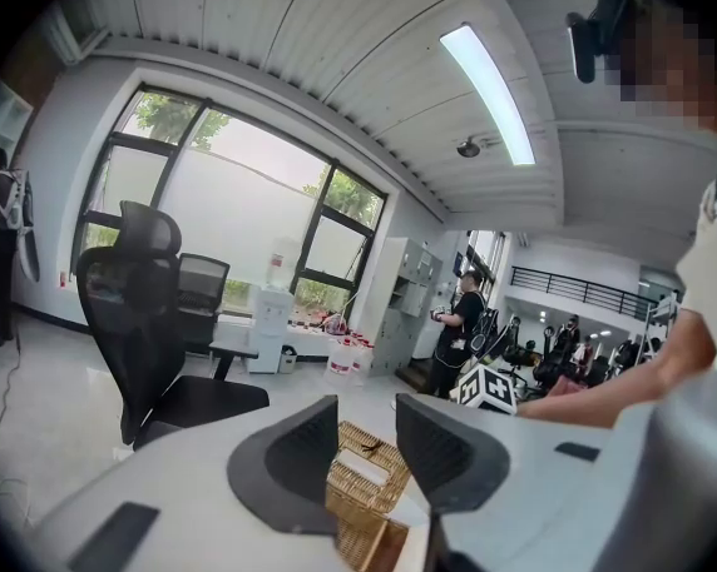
### Farther one, the spot at pixel x=209, y=280 or the spot at pixel x=485, y=175?
the spot at pixel x=485, y=175

### Give me the depth of the spot at pixel x=339, y=194. I need it in metres.
2.46 m

### Which is farther from the spot the photo was taken from, the spot at pixel x=247, y=233 or the spot at pixel x=397, y=233?
the spot at pixel x=397, y=233

### Estimate how far from the lens the spot at pixel x=375, y=429 is. I need it in metres.
1.38 m

### Compute the depth of the spot at pixel x=337, y=202 in camera coordinates. I need it in metres.
2.47 m

### Straight-line distance, the spot at pixel x=337, y=202 to the spot at pixel x=375, y=429? I need it in metres.
2.67 m

